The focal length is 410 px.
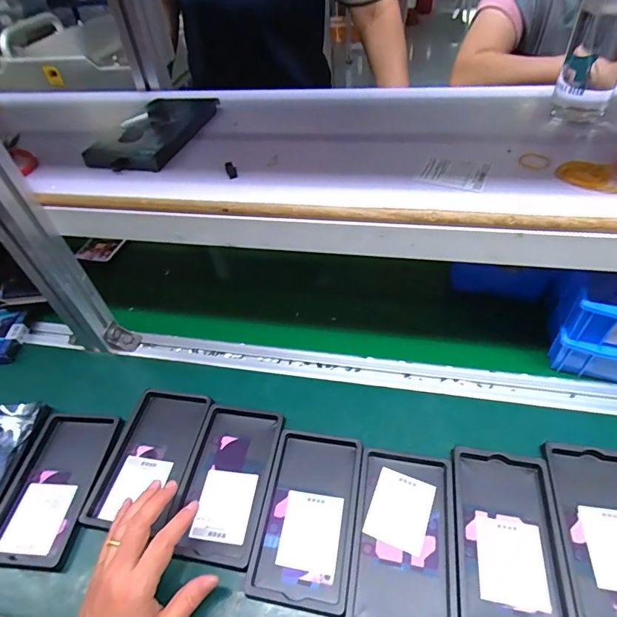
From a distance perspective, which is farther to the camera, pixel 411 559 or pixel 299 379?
pixel 299 379

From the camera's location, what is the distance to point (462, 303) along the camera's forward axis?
61.7 centimetres

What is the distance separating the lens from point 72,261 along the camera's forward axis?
50.7 cm

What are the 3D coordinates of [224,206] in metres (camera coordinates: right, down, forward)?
(-0.084, -0.102, 0.415)

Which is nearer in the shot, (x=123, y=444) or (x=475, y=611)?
(x=475, y=611)

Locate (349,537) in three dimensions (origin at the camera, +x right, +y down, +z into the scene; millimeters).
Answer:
(40, 222, 403)

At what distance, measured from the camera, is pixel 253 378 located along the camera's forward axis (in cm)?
54.6

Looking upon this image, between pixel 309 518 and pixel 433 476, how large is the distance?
13.4 cm

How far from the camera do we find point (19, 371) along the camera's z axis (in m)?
0.601

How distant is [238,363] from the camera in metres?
0.569

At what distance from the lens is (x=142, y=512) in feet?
1.234

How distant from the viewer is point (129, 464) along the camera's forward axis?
475 millimetres

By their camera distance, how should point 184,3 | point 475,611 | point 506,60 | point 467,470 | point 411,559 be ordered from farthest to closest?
point 184,3 → point 506,60 → point 467,470 → point 411,559 → point 475,611

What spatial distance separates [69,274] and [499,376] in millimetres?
546

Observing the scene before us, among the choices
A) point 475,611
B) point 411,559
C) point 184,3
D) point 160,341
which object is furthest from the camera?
point 184,3

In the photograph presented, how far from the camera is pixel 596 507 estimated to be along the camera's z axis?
1.333 feet

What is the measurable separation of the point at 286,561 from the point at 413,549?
0.121 meters

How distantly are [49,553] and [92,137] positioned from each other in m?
0.453

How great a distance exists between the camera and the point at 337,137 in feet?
1.910

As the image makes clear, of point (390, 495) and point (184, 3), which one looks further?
point (184, 3)

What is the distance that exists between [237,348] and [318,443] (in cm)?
19.1

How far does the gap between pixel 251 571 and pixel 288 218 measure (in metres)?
0.335

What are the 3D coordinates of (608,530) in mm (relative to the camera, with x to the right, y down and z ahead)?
(284, 210, 392)
